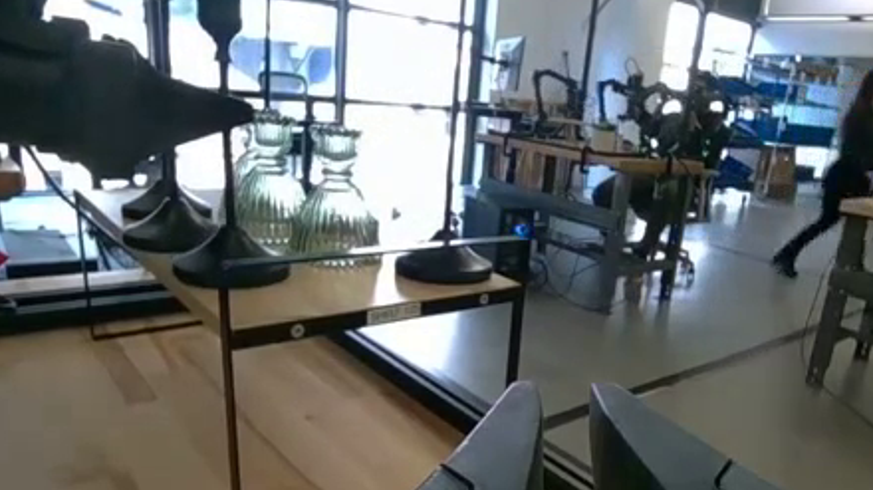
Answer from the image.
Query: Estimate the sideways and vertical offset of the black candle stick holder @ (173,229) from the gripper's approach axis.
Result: Left by 24.8 centimetres and down by 5.0 centimetres
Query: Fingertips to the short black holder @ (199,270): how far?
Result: Approximately 34.2 centimetres
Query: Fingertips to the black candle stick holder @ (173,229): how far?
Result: Approximately 42.3 centimetres
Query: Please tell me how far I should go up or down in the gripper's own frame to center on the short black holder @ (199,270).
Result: Down by 5.8 centimetres
